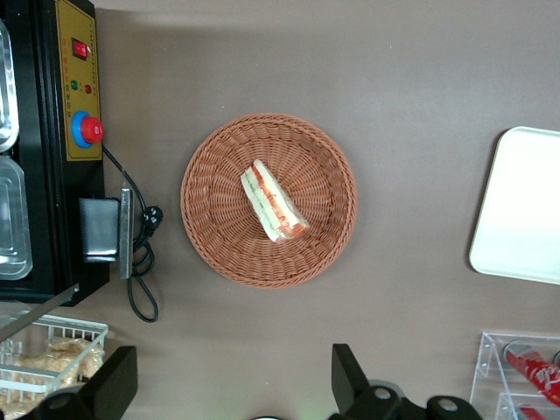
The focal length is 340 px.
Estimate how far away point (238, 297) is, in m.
0.646
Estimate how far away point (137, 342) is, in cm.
66.6
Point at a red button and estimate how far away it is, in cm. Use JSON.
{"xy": [83, 130], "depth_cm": 50.4}
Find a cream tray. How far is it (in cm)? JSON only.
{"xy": [521, 211], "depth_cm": 60.6}
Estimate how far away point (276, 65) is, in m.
0.578
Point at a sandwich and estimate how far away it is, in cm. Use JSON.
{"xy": [272, 201], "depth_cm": 53.9}
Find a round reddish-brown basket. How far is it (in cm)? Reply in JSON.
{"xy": [219, 246], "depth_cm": 59.6}
